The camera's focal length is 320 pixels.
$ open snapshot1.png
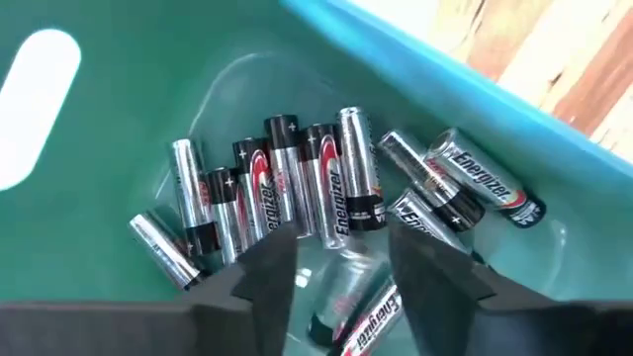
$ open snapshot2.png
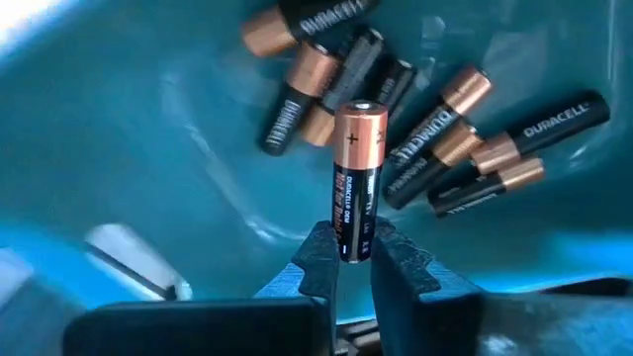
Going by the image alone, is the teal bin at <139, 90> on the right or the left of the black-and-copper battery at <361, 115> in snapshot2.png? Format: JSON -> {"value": "left"}
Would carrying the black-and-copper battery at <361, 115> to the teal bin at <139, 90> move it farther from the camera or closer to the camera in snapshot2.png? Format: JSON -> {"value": "farther"}
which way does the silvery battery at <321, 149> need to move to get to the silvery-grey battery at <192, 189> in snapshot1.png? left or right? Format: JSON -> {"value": "left"}
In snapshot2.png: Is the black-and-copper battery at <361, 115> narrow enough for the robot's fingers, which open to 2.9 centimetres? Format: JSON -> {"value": true}
